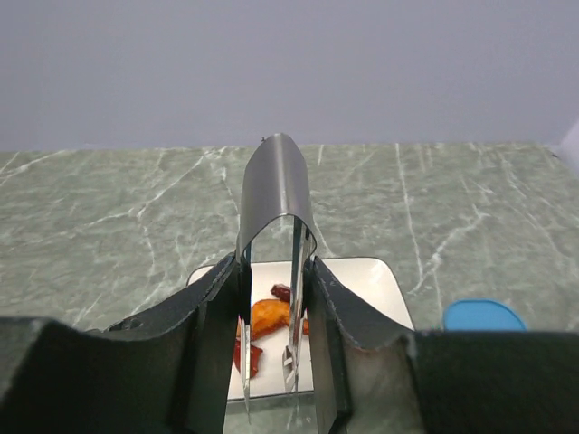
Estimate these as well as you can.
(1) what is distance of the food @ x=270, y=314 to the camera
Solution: 38.8 centimetres.
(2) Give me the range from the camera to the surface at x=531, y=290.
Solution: 48.0 centimetres.
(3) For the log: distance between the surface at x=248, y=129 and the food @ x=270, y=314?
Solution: 35.2 centimetres.
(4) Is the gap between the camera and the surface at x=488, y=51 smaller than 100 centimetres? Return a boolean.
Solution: True
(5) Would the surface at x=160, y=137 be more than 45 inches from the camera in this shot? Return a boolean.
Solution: False
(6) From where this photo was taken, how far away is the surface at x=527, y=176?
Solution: 65.3 centimetres.
